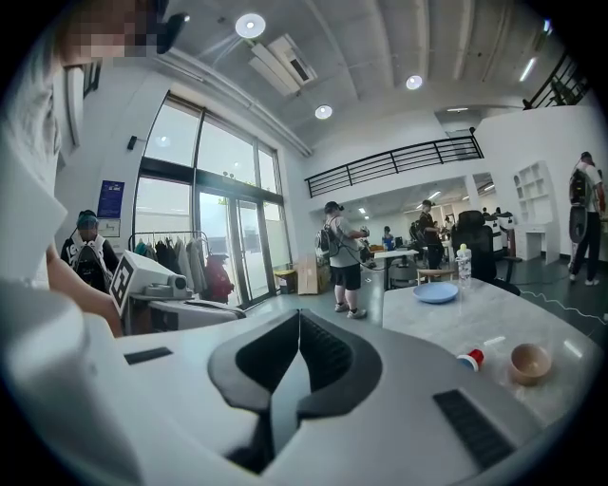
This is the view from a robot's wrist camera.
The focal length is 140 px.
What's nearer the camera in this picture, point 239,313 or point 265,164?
Point 239,313

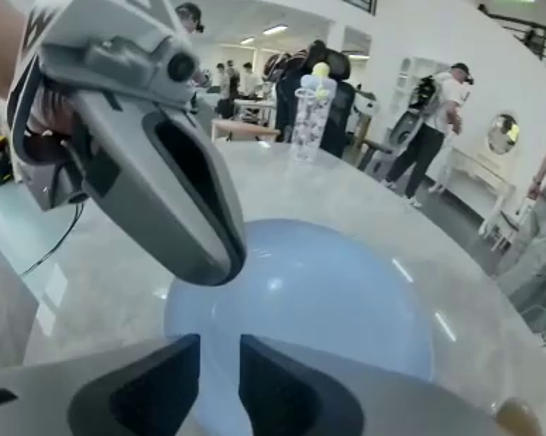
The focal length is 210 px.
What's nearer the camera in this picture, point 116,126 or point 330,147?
Point 116,126

